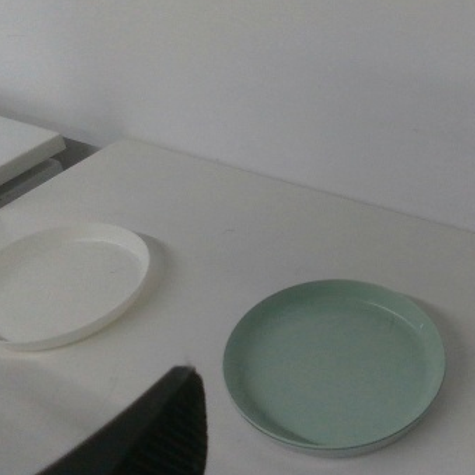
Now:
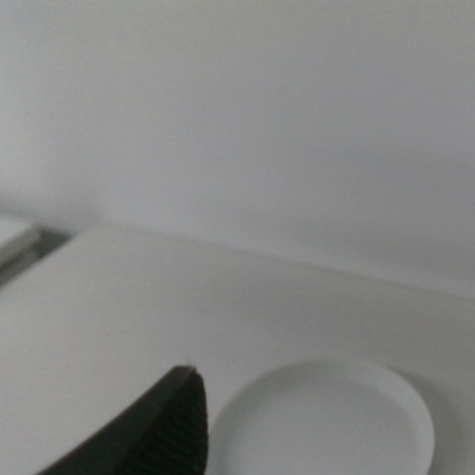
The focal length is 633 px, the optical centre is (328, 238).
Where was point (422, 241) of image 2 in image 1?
[446, 175]
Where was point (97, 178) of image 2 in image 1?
[123, 92]
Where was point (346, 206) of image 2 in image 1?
[373, 135]
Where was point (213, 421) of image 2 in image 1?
[230, 331]
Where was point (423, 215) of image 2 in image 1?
[450, 148]
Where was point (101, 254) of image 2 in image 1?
[125, 167]
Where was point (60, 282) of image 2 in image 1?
[85, 191]
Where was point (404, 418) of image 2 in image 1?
[416, 342]
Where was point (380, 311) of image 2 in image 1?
[399, 241]
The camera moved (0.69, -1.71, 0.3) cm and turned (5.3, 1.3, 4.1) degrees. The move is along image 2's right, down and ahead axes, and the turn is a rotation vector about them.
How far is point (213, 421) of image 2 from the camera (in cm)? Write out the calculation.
In image 1: (230, 331)
Lens distortion: small
Without the rotation = (230, 331) rotated by (-5.3, -1.3, -4.1) degrees = (222, 400)
Disparity in y = 400 - 421 = -21 px
Pixels from centre = 400 - 238 = 162 px
Depth = (focal length * move down - pixels from centre * move ahead) / disparity = (633 * (-1.71) - 162 * 0.3) / (-21) = (-1082.43 - 48.6) / (-21) = -1131.03 / (-21) = 53.9 cm
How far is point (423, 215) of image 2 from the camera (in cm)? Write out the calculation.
In image 1: (450, 148)
Lens distortion: small
Without the rotation = (450, 148) rotated by (-5.3, -1.3, -4.1) degrees = (430, 199)
Disparity in y = 199 - 215 = -16 px
Pixels from centre = 199 - 238 = -39 px
Depth = (focal length * move down - pixels from centre * move ahead) / disparity = (633 * (-1.71) - (-39) * 0.3) / (-16) = (-1082.43 - (-11.7)) / (-16) = -1070.73 / (-16) = 66.9 cm
